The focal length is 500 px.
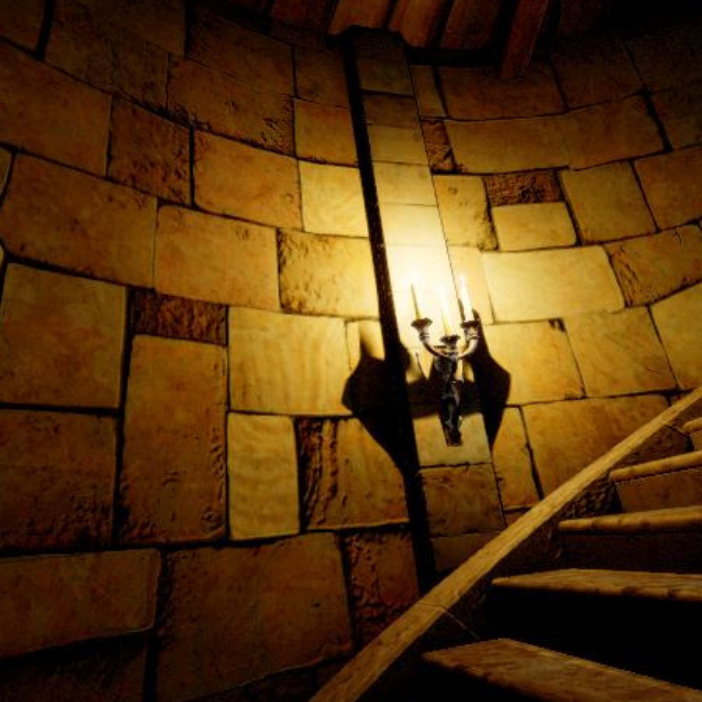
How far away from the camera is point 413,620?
245 centimetres

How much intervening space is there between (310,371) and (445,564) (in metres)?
1.30

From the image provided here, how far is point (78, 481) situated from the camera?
84.4 inches

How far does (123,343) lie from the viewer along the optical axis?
246 centimetres

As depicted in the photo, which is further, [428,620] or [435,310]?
[435,310]

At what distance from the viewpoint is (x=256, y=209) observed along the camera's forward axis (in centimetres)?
326

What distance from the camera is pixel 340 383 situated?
3.09m

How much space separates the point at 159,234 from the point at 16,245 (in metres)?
0.74

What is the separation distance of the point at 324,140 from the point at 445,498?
8.91 feet

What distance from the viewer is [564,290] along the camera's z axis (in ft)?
12.1

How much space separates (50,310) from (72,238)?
0.42 metres

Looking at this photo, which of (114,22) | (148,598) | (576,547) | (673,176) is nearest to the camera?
(148,598)

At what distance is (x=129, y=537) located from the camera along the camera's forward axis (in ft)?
7.25

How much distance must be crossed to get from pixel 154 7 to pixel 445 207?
99.9 inches

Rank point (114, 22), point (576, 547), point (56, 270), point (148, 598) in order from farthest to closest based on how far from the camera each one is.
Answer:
point (114, 22) > point (576, 547) > point (56, 270) > point (148, 598)

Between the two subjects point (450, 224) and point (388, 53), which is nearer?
point (450, 224)

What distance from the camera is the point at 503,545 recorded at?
267 cm

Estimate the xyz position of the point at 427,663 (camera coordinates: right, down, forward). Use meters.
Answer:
(0.32, 1.34, 2.23)

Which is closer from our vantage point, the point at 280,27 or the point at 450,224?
the point at 450,224

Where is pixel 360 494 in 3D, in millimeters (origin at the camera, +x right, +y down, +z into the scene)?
(47, 809, 2881)

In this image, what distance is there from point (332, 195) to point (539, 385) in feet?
6.48

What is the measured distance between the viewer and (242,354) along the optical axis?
285 cm

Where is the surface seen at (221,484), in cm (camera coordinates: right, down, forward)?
(-66, 67, 254)
